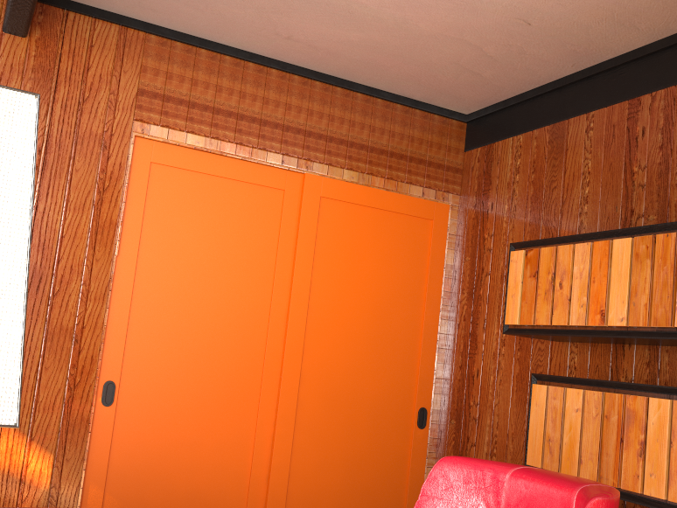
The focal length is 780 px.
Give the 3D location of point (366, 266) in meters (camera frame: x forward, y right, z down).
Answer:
(3.97, 0.15, 0.06)

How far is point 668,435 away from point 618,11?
1561 mm

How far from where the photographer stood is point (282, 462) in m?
3.67

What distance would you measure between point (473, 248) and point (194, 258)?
1448 mm

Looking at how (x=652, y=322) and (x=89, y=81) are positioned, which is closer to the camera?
(x=652, y=322)

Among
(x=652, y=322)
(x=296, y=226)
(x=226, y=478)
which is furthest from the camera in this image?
(x=296, y=226)

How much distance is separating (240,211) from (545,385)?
1.62 metres

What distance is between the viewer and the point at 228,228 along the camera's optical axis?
12.1 feet

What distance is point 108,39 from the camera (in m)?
3.43

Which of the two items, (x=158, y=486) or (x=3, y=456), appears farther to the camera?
(x=158, y=486)

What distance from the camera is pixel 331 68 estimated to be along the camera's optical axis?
12.5ft

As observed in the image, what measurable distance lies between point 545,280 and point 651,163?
63 centimetres

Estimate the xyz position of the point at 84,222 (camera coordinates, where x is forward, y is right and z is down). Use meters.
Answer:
(3.33, -1.09, -0.13)

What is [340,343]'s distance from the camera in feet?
12.7

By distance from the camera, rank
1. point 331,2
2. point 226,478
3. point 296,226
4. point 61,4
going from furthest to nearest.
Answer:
1. point 296,226
2. point 226,478
3. point 61,4
4. point 331,2

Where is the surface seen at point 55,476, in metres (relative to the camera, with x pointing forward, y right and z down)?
(3.20, -1.17, 0.93)

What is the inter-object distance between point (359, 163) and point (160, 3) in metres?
1.24

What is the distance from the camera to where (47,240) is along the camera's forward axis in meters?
3.26

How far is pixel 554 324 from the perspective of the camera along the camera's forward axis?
9.75ft

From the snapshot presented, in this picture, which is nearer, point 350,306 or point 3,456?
point 3,456

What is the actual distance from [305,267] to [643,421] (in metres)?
1.79

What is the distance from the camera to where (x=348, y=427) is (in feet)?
12.6

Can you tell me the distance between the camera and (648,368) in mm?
2935
